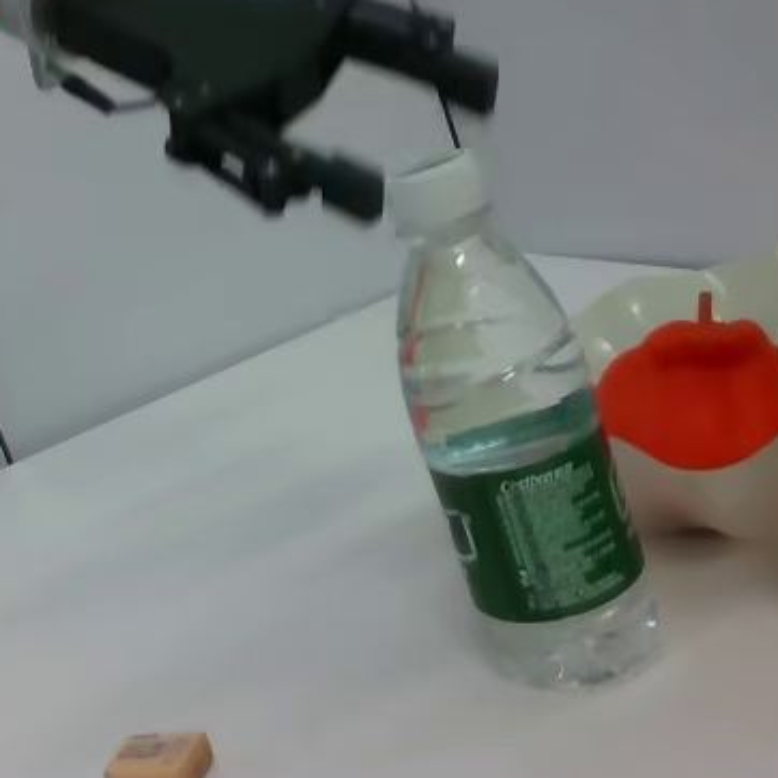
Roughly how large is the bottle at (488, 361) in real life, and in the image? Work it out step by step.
Physical size ≈ 17.9 cm
Edges: (425, 164), (593, 685)
Size in pixels = √((593 - 425)² + (685 - 164)²) = 547 px
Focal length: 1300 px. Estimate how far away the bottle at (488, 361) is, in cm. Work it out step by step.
Depth = focal length × physical size / size in pixels = 1300 × 17.9 / 547 = 42.5 cm
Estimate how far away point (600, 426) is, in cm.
42.2
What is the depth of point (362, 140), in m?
0.980
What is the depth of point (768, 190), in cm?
73.2
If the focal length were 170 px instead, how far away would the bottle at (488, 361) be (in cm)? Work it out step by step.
Depth = focal length × physical size / size in pixels = 170 × 17.9 / 547 = 5.6 cm
